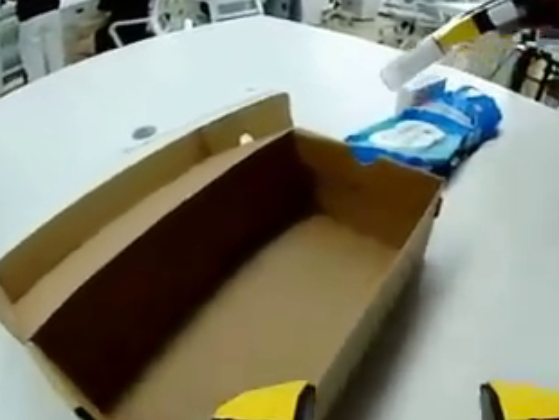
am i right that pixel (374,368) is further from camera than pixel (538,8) no
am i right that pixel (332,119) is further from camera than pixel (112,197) yes
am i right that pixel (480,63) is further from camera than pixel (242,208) yes
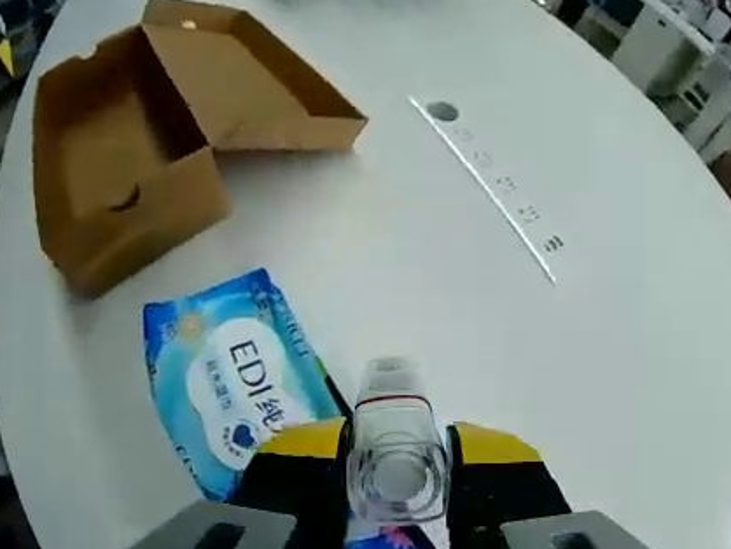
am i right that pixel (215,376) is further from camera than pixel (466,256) no
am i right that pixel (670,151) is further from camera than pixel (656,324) yes
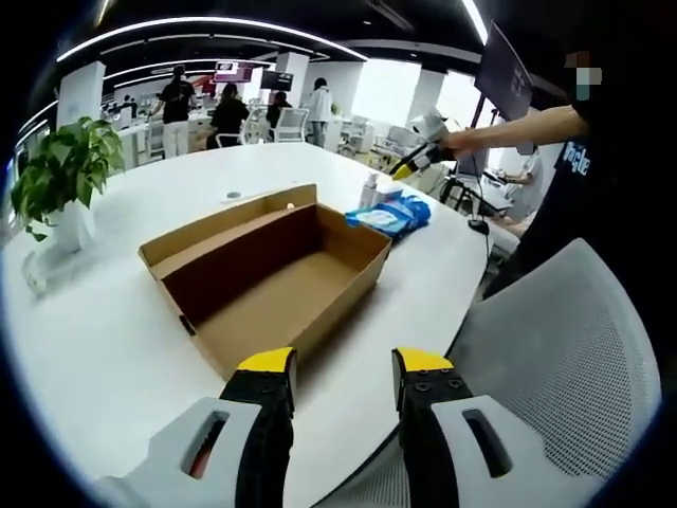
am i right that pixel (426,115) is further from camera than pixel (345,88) no
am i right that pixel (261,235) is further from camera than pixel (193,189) no
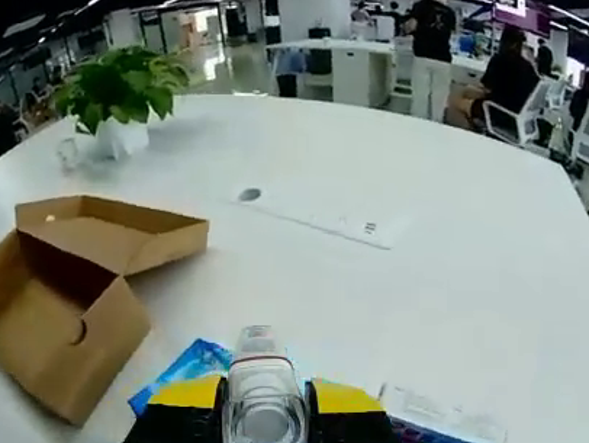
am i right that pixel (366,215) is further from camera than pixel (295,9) no
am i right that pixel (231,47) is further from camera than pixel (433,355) yes
